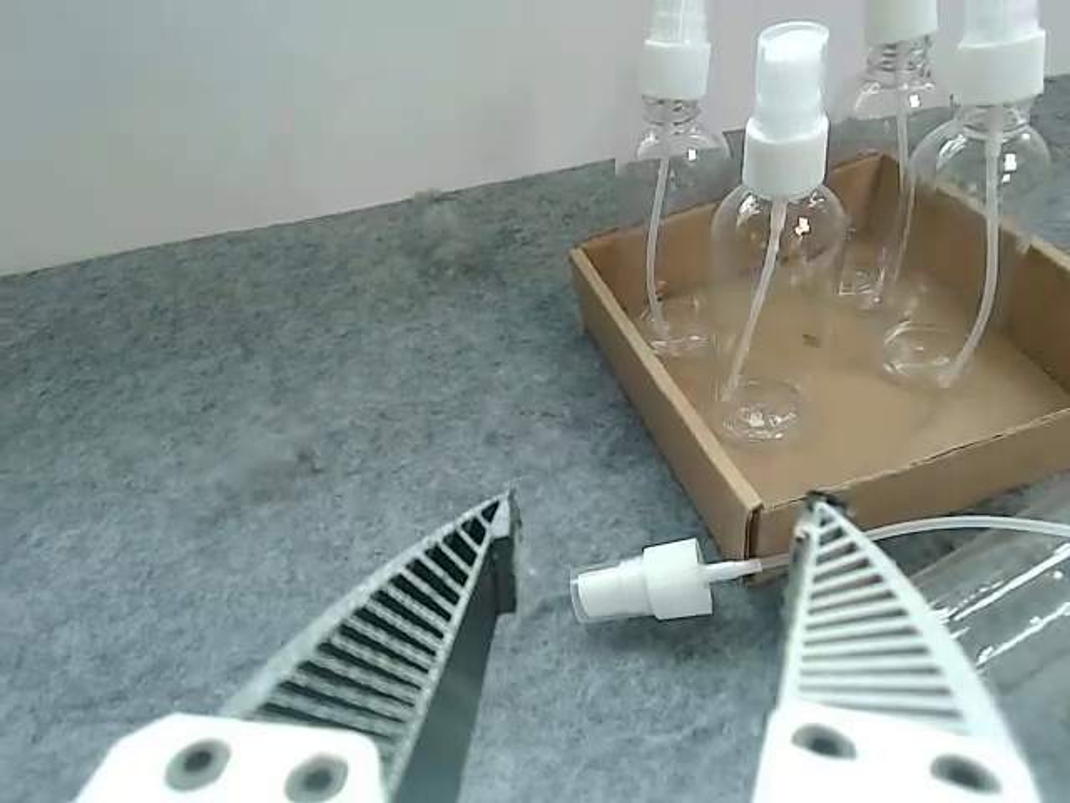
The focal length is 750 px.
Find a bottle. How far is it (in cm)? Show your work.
Location: (778, 233)
Opposite edges: (713, 222), (843, 245)
Apparent size = √((843 − 713)² + (245 − 222)²) = 132 px
Real size ≈ 4.0 cm
Distance from the camera = focal length × real size / apparent size = 750 × 4.0 / 132 = 22.7 cm
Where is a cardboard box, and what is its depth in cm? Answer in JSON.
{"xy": [972, 455], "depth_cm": 22.1}
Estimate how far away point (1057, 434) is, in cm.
22.9
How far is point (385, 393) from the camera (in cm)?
33.1
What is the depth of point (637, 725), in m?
0.21
